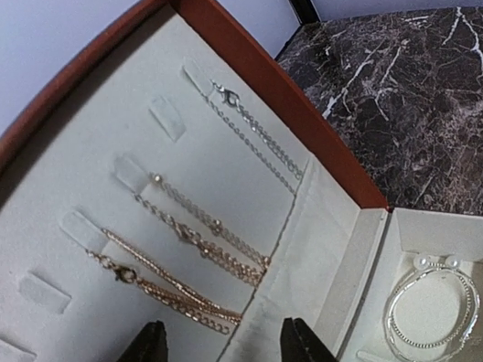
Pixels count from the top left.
- Right or left: which way to slide the gripper toward the box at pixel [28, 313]?
- Left
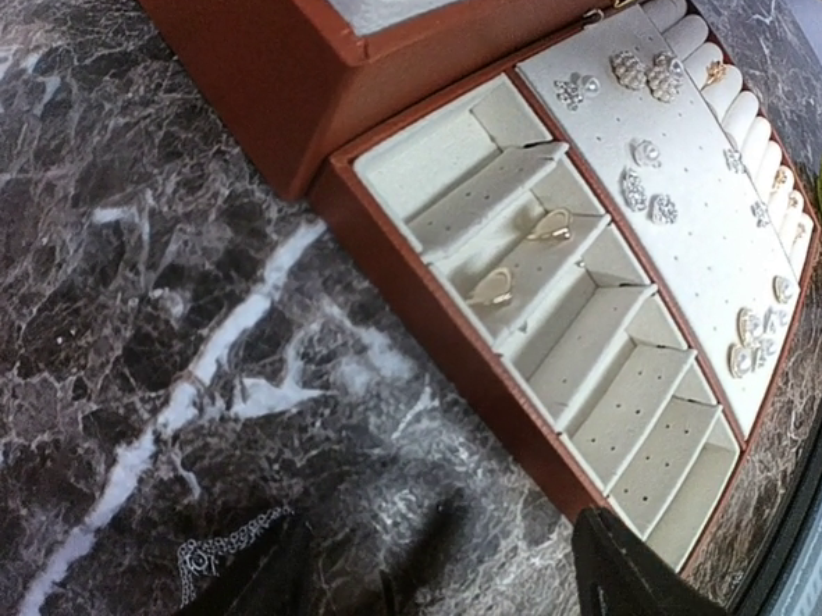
- Right or left: which way to slide the gripper toward the small charm at pixel [579, 86]?
- Right
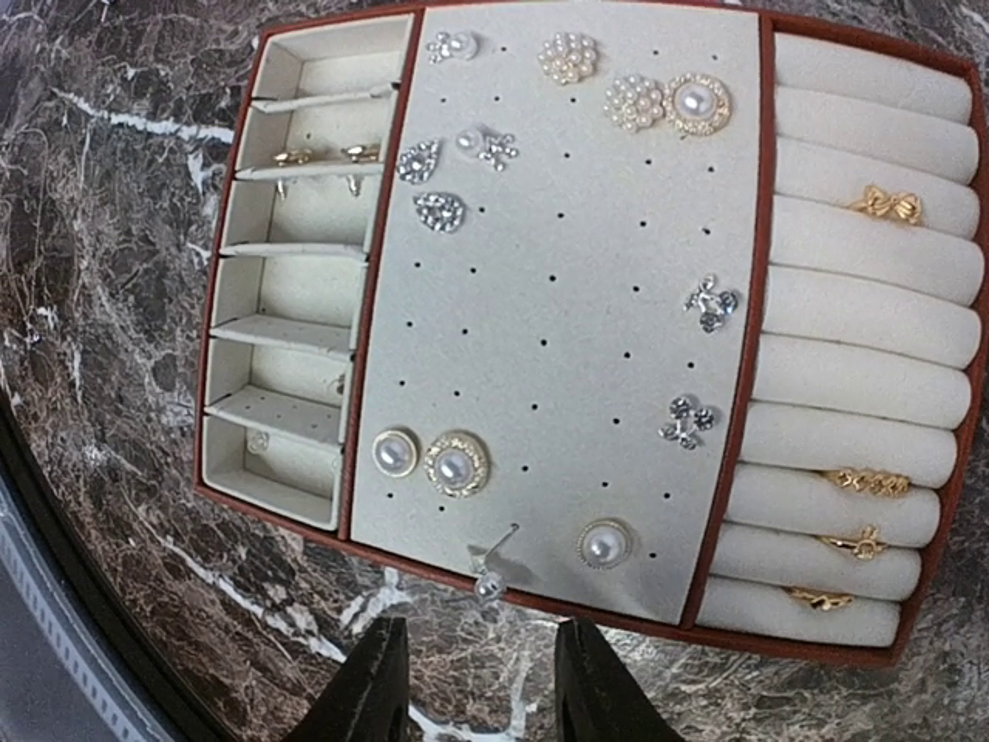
- Right or left: which way to slide the gripper toward the tiny silvery stud at pixel [716, 305]?
- Right
